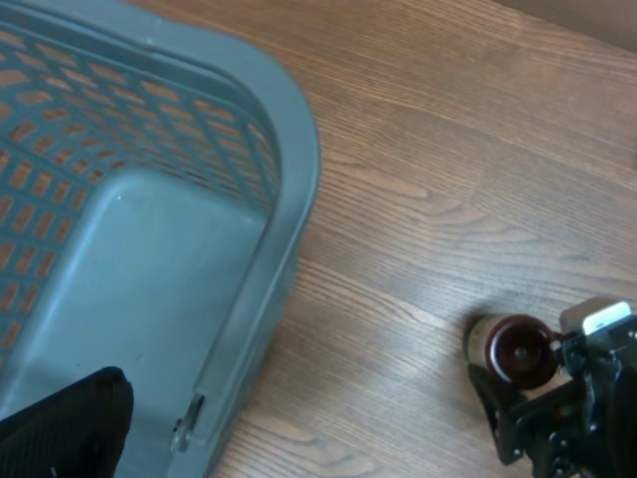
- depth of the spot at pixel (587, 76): 47.4 centimeters
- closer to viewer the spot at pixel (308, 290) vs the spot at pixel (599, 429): the spot at pixel (599, 429)
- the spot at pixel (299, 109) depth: 19.9 centimeters
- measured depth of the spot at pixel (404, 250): 46.1 centimeters
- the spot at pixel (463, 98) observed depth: 48.5 centimeters
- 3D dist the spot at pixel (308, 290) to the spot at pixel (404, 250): 11.1 centimeters
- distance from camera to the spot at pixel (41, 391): 45.2 centimeters
